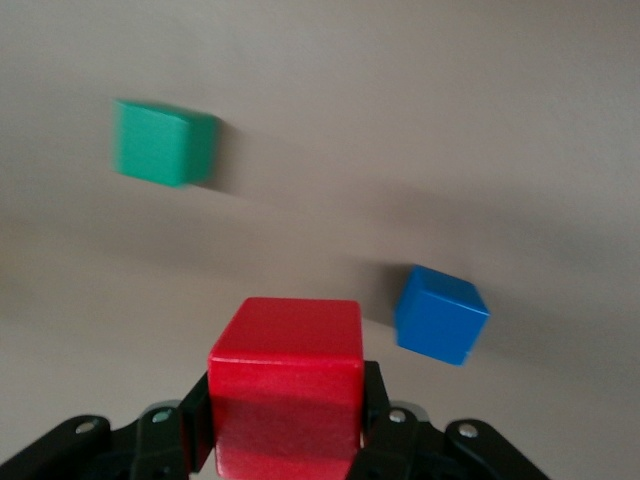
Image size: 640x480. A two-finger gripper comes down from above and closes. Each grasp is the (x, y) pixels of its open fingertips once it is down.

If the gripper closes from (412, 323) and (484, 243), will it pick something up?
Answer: No

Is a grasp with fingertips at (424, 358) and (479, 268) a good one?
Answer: Yes

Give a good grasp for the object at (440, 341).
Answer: [[389, 276], [492, 322]]

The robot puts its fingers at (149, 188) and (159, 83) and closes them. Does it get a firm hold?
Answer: Yes

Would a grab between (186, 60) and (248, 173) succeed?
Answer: No

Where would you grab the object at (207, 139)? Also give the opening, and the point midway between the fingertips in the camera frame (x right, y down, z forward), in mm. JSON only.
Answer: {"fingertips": [[140, 86], [197, 196]], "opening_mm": 86, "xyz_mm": [-112, -72, 283]}

